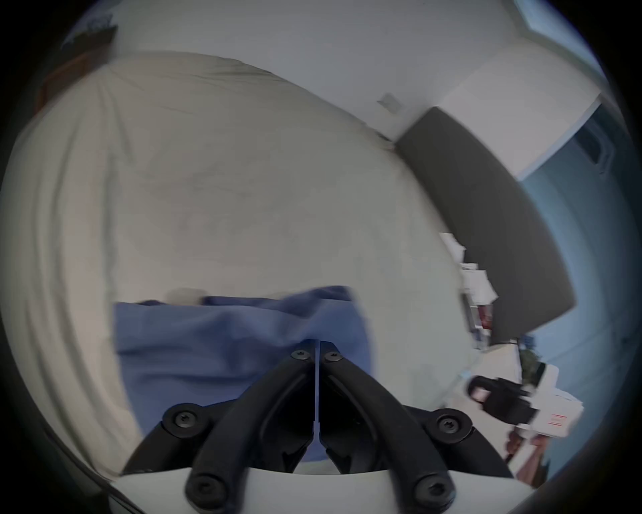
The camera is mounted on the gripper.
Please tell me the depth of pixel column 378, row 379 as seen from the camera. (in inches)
9.0 inches

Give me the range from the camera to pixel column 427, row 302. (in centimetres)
39.9 centimetres

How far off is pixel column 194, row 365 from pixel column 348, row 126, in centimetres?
105.6 centimetres

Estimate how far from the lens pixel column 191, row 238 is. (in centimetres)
18.8 centimetres

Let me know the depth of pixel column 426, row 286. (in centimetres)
42.9 centimetres

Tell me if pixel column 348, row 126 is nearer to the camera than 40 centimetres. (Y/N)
N

